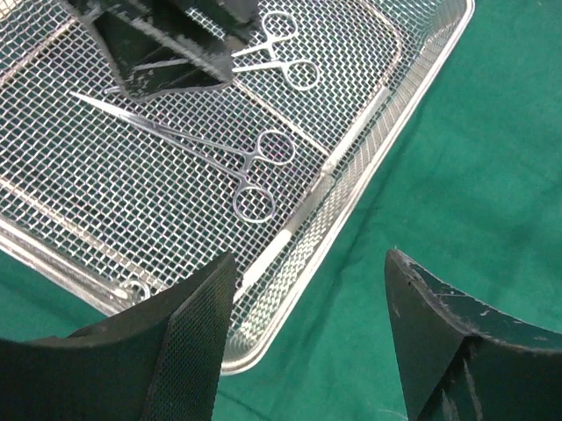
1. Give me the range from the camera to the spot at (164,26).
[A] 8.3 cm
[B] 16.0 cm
[B] 16.0 cm
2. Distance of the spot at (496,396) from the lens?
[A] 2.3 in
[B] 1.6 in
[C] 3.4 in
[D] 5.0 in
[A] 2.3 in
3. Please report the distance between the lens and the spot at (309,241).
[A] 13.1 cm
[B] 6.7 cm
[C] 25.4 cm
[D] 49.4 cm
[C] 25.4 cm
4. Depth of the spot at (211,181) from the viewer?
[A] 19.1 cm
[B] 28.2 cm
[B] 28.2 cm
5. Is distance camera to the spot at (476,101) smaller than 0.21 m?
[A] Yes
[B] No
[B] No
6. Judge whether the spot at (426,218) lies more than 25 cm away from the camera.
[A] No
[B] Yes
[B] Yes
